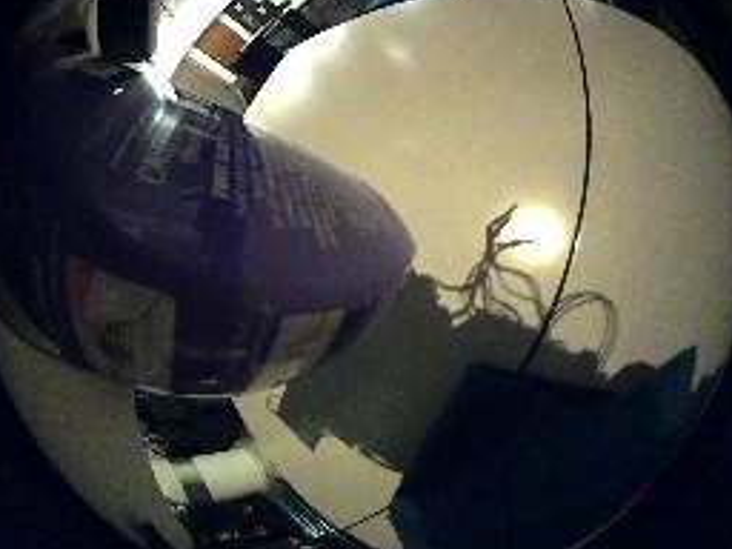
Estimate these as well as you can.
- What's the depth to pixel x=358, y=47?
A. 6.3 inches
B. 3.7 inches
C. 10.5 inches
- C
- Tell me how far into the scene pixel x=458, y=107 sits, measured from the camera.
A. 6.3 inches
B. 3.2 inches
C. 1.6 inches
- A
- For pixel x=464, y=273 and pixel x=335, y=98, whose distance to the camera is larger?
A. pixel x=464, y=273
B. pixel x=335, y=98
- B
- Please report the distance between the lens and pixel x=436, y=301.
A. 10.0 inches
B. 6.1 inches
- B
